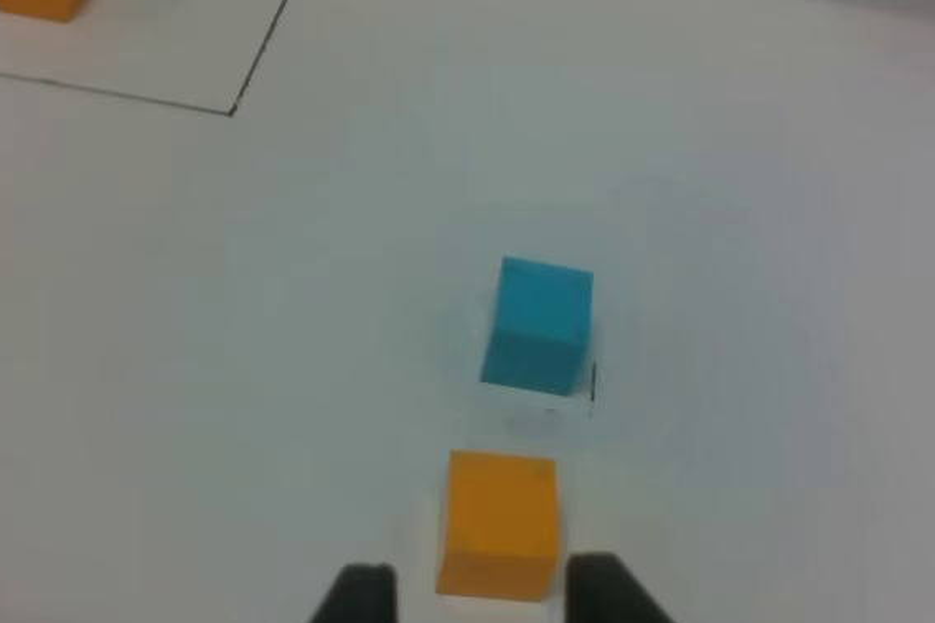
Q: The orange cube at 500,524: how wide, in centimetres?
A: 4.0
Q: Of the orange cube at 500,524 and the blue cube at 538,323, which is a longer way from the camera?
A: blue cube
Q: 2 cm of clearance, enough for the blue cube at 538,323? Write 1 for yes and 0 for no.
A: 0
